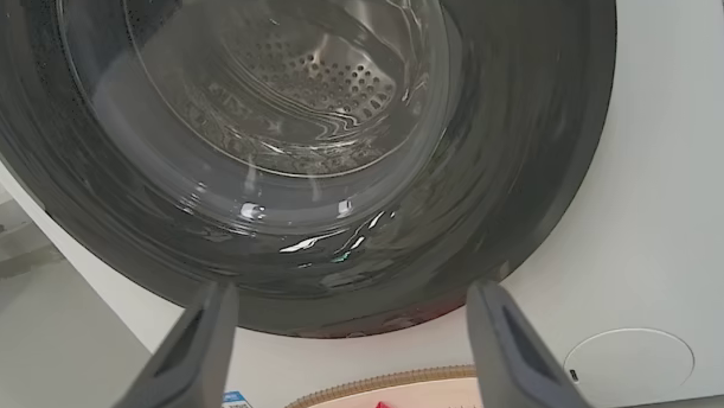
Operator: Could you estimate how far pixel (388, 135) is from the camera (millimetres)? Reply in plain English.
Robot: In camera coordinates, pixel (388, 135) has a depth of 457 mm.
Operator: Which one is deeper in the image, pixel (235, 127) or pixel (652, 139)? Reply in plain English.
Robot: For pixel (652, 139) versus pixel (235, 127), the deeper object is pixel (235, 127).
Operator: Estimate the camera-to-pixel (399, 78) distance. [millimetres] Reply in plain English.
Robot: The camera sees pixel (399, 78) at a depth of 433 mm.
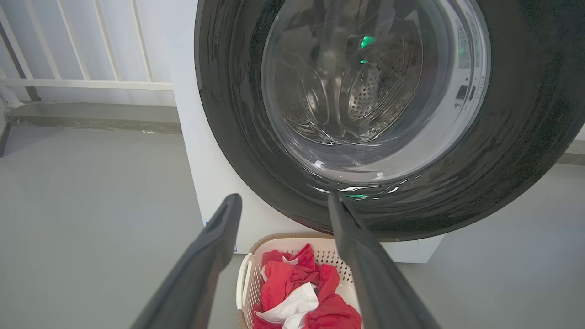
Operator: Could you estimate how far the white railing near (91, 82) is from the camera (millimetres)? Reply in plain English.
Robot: In camera coordinates, the white railing near (91, 82) has a depth of 1101 mm.
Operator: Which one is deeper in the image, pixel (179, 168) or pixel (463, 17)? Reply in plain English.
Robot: For pixel (463, 17) versus pixel (179, 168), the deeper object is pixel (179, 168).
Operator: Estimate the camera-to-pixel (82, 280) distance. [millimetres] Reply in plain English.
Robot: The camera sees pixel (82, 280) at a depth of 522 mm.
